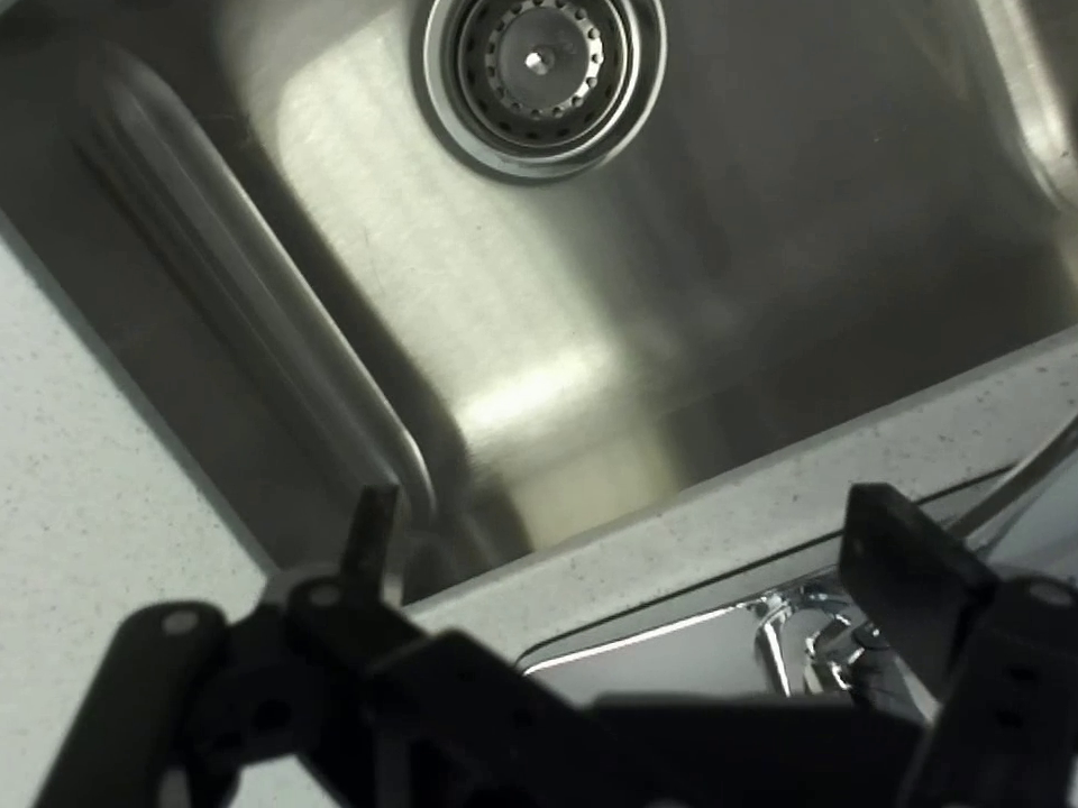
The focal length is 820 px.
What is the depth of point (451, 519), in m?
0.465
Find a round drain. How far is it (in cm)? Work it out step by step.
Pixel: (542, 65)
Edge pixels: (427, 89), (656, 89)
Apparent size = 656 - 427 = 229 px
Actual size ≈ 11.3 cm
Distance = focal length × actual size / apparent size = 820 × 11.3 / 229 = 40.5 cm
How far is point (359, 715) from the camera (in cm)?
10.1
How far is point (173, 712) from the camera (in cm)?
9.2
